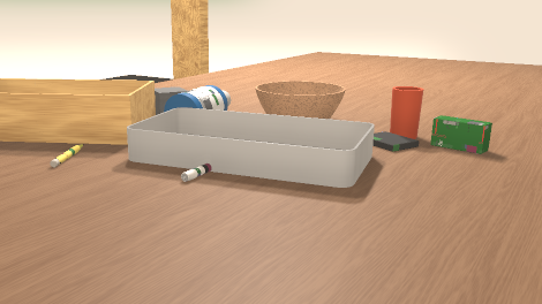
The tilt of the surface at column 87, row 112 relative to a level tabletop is 90°.
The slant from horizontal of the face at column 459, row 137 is 90°.
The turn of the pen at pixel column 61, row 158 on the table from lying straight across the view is 86°.
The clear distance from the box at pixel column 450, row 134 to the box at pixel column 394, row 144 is 2.1 cm.
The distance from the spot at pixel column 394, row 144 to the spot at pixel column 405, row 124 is 6.8 cm.
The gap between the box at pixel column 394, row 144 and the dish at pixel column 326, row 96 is 8.8 cm.
